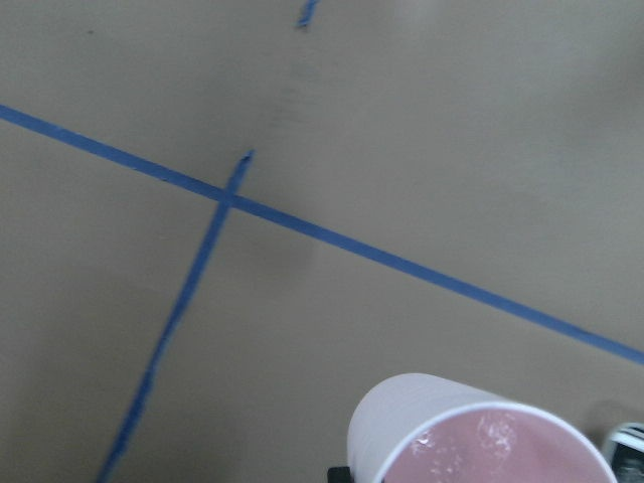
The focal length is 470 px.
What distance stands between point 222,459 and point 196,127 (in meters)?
0.24

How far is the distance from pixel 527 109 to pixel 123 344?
1.193 ft

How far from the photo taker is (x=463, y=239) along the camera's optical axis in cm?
36.8

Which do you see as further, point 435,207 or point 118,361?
point 435,207

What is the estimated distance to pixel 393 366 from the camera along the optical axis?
35.5 centimetres

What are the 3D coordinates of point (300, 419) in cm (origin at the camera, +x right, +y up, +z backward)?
(-1.6, -12.8, -34.3)

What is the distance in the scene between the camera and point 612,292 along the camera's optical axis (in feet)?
1.24

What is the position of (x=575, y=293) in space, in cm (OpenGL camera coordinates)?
(20.2, -3.9, -37.4)

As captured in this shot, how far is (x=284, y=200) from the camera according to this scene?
1.167 feet

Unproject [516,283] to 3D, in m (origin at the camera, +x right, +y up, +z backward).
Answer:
(0.153, -0.031, -0.370)

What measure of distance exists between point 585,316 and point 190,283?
1.014ft

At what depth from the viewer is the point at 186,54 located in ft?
1.17

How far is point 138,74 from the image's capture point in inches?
13.87

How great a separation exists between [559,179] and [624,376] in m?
0.17

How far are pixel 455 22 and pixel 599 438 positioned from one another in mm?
351

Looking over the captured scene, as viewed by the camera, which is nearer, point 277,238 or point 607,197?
point 277,238

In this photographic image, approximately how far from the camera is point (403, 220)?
1.195 feet

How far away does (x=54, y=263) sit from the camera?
0.33m

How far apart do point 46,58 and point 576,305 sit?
0.45 metres

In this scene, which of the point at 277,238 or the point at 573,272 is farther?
the point at 573,272

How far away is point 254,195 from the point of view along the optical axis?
1.161ft
